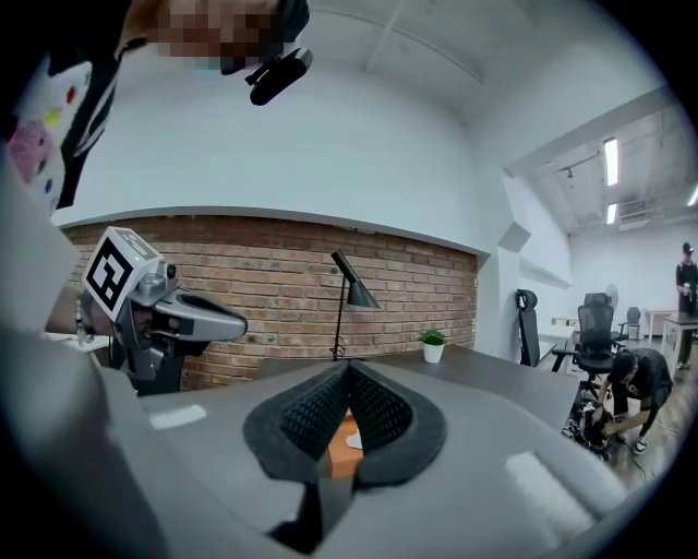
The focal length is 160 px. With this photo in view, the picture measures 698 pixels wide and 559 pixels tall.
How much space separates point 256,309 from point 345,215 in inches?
24.02

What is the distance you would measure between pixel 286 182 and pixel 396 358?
1034mm

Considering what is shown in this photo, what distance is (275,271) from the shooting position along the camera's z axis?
2.502 ft

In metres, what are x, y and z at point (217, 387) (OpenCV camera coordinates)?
(-0.677, 0.553, 0.631)

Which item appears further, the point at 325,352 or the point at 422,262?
the point at 422,262

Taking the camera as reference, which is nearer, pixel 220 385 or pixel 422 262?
pixel 220 385

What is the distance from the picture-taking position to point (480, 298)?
1103mm

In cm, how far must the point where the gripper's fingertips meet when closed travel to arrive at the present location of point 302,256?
75.1

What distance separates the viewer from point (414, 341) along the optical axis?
37.09 inches

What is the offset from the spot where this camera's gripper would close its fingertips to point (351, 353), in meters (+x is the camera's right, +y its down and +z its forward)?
(0.024, 0.334, 0.727)

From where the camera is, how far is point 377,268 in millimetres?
906

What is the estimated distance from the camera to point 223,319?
0.505 ft

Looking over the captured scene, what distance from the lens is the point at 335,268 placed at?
2.762 feet

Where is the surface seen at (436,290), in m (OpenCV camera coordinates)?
(0.582, 0.071, 1.011)

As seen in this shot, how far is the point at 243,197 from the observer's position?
613mm

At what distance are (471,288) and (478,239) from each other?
1.248 ft

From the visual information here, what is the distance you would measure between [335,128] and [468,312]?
1.543 metres

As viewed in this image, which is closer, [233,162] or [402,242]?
[233,162]

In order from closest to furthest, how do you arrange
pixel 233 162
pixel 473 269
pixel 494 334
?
pixel 233 162, pixel 494 334, pixel 473 269

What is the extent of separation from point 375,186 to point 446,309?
90.4 centimetres

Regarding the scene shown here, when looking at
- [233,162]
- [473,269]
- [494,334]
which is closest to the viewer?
[233,162]

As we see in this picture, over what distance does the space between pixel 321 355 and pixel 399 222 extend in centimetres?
79.4

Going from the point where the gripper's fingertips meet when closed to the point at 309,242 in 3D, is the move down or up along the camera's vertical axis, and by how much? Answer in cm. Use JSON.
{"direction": "up", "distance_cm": 24.2}

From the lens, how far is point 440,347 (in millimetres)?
735

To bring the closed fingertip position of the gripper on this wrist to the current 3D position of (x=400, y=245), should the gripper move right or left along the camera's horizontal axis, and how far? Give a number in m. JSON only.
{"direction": "right", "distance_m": 0.322}

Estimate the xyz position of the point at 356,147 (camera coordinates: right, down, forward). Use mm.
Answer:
(43, -740, 779)

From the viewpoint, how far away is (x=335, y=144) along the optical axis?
74.8cm
